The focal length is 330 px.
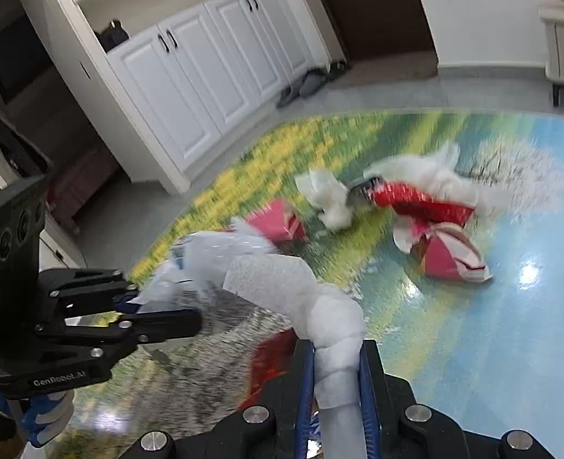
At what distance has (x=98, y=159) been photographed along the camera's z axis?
3.000 meters

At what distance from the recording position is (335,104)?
1855mm

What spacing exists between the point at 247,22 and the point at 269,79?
45.0cm

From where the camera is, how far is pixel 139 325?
0.569 feet

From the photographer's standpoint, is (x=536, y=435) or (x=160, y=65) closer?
(x=536, y=435)

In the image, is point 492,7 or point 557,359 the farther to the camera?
point 492,7

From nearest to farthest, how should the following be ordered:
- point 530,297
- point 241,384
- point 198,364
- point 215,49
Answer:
point 530,297, point 241,384, point 198,364, point 215,49

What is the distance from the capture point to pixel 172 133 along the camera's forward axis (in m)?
1.773

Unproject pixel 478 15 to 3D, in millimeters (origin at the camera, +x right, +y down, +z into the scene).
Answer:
(872, -1076, 1160)

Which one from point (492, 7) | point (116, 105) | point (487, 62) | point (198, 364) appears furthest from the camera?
point (116, 105)

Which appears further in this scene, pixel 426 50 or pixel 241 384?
pixel 426 50

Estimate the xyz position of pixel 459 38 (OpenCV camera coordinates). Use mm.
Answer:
(841, -1012, 1326)

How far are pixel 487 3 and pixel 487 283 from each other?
1644 mm

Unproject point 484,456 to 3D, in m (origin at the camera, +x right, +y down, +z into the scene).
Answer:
(0.045, 0.052, 0.054)

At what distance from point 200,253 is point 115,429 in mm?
196

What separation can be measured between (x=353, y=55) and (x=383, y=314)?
106.36 inches

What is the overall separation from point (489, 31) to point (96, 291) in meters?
1.790

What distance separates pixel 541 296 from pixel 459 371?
6.9 cm

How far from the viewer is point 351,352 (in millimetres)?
103

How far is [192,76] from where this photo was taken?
1.775 metres

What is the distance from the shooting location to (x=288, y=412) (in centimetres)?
7.3

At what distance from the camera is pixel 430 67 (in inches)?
68.23

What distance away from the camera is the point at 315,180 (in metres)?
0.305
